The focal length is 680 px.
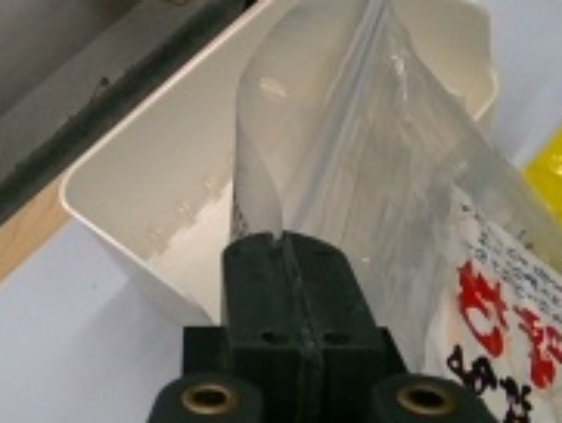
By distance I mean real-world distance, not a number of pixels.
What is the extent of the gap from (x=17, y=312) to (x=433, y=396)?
40.3cm

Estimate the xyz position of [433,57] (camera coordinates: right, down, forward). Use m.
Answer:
(0.091, -0.093, 0.430)

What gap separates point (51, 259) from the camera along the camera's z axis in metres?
0.450

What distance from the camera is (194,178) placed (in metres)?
0.433

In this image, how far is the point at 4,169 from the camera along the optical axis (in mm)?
1494

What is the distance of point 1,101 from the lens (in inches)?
65.83

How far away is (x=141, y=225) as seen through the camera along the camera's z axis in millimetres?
413

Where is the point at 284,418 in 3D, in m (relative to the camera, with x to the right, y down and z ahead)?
(0.000, 0.025, 0.081)

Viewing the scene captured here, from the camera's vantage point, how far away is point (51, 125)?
1.561 meters

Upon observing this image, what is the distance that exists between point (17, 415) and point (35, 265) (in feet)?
0.365

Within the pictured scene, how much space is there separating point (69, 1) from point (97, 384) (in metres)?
1.761

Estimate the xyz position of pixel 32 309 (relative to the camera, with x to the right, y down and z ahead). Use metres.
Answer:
(-0.163, 0.064, 0.425)

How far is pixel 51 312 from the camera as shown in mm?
420

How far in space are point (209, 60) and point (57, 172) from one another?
3.735ft

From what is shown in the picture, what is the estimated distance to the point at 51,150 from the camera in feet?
4.925

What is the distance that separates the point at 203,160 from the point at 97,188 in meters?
0.080

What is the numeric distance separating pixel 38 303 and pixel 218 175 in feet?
0.478

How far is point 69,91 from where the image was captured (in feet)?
5.341
